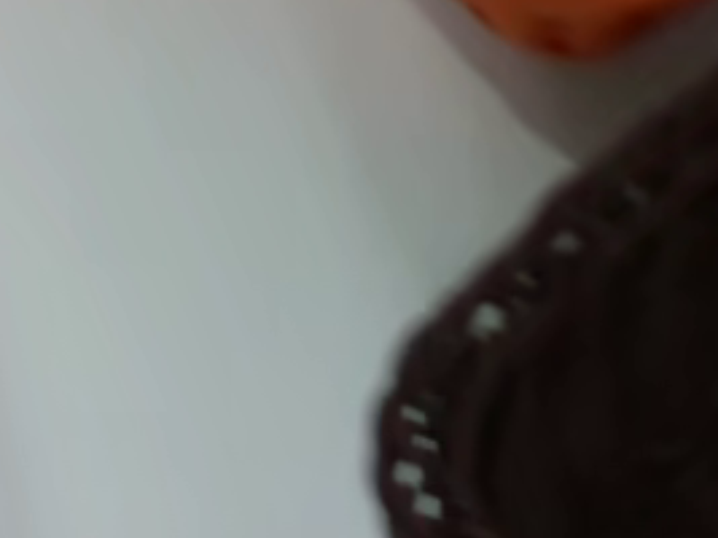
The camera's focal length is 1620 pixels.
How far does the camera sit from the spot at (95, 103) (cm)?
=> 37.7 cm.
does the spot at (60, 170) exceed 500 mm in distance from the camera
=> No.
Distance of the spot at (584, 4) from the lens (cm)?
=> 29.6 cm.
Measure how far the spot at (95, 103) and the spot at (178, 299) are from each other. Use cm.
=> 5.2 cm.
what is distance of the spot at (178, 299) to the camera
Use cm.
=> 36.2 cm.
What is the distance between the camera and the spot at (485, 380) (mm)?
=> 273 mm.
